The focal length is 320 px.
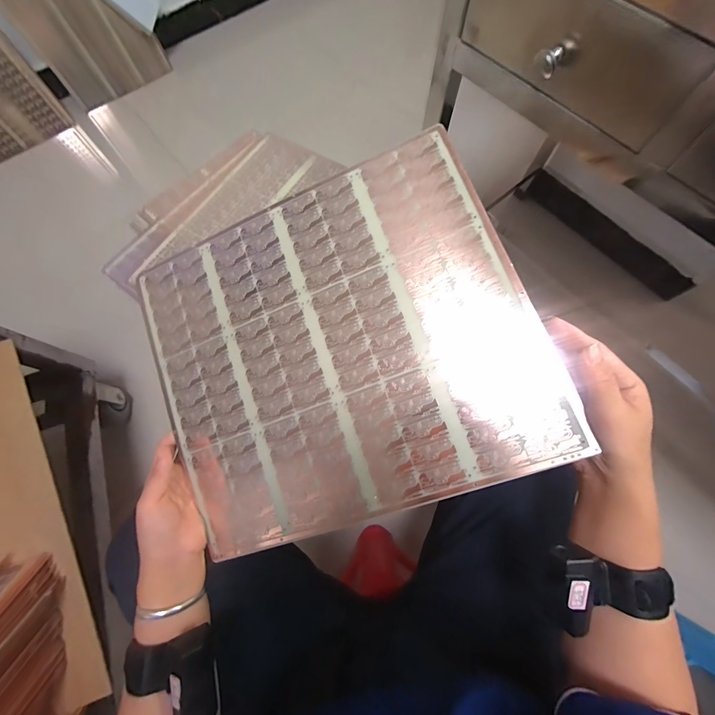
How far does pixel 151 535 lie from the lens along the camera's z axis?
0.300 m

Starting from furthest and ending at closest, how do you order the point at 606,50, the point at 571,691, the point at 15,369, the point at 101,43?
1. the point at 101,43
2. the point at 15,369
3. the point at 606,50
4. the point at 571,691

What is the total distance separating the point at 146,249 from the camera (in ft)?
1.576

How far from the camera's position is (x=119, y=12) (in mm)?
1041

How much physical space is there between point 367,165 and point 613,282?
1036mm

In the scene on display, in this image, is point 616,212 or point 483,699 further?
point 616,212

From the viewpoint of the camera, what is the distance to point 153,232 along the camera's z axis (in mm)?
483

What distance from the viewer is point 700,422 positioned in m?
0.864

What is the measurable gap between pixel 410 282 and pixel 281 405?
0.589 ft

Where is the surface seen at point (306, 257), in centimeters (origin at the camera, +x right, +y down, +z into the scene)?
(-5.4, -10.6, 33.9)

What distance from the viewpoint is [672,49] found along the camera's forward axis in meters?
0.267

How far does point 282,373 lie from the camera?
33.2 centimetres

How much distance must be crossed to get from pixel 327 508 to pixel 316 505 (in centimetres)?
1.1

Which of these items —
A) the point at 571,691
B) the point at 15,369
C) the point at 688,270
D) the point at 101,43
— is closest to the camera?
the point at 571,691

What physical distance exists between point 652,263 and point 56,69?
1.986 m

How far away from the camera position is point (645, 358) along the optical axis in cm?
97.4

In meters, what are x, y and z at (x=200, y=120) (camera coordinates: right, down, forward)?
(-0.679, -1.027, 1.385)

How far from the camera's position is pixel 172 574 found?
12.00 inches

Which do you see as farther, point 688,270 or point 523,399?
point 688,270

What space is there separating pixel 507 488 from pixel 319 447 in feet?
0.806

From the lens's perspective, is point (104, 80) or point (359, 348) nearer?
point (359, 348)

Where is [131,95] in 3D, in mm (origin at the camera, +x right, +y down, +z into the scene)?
(-841, -976, 1190)

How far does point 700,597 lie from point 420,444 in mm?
1084
